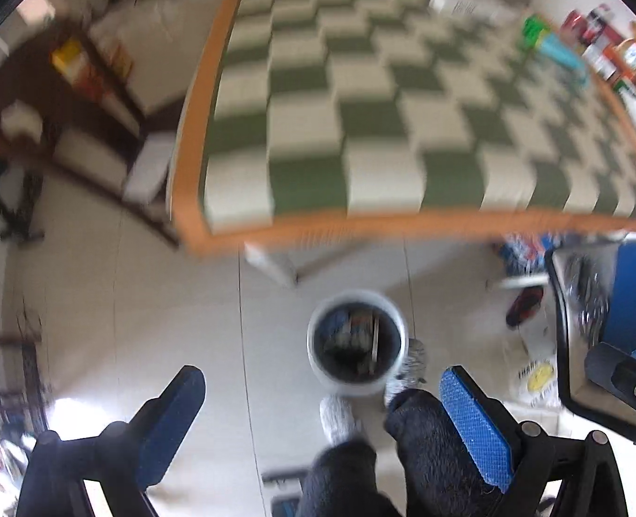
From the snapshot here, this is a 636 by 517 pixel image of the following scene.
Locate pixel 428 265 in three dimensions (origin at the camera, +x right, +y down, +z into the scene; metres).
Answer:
(0.390, 0.018, 0.962)

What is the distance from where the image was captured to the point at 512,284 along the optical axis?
0.767 meters

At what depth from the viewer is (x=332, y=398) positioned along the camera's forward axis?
84.3cm

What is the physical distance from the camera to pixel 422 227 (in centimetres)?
30.0

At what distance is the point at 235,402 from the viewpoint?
2.836 feet

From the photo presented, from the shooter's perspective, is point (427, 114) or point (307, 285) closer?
point (427, 114)

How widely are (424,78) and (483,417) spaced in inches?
14.54

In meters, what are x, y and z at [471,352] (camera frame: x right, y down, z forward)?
(0.547, 0.324, 0.874)

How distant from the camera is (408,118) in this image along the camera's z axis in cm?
27.4

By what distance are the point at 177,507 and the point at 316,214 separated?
1.293 meters

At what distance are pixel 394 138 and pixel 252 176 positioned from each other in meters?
0.147

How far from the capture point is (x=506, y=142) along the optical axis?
0.265 m

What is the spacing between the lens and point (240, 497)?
75.9cm

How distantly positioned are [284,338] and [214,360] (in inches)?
10.42

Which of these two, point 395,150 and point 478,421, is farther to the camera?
point 395,150

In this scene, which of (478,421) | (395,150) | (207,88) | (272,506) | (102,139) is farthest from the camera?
(272,506)

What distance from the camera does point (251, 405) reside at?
2.822 feet

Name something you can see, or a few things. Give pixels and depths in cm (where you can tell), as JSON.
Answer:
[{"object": "white trash bin", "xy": [356, 343], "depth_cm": 75.9}, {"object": "pale packet", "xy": [454, 1]}, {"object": "green-and-cream checked cloth", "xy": [389, 121], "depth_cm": 27.3}]
